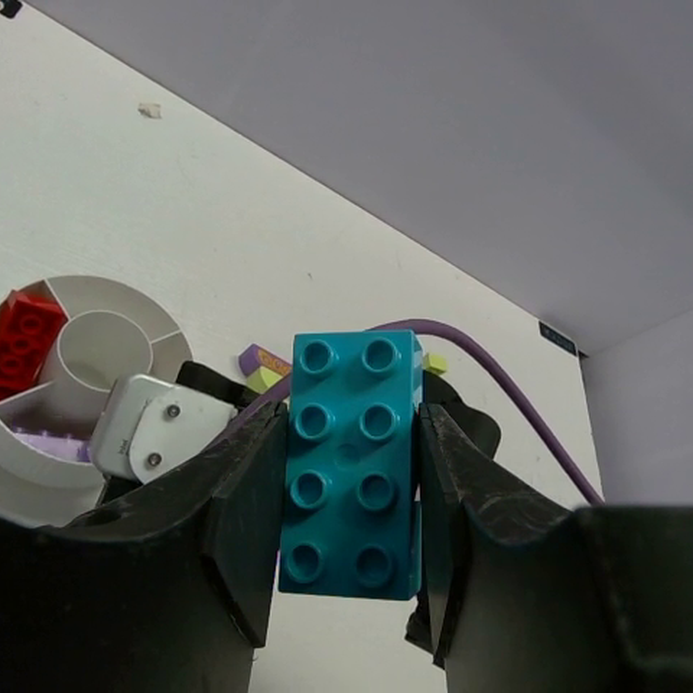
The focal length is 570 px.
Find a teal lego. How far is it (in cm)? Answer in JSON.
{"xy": [354, 462], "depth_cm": 13.4}
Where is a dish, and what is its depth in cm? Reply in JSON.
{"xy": [7, 445], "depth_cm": 36.7}
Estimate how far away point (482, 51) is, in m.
0.634
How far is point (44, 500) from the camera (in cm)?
43.3
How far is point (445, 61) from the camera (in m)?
0.645
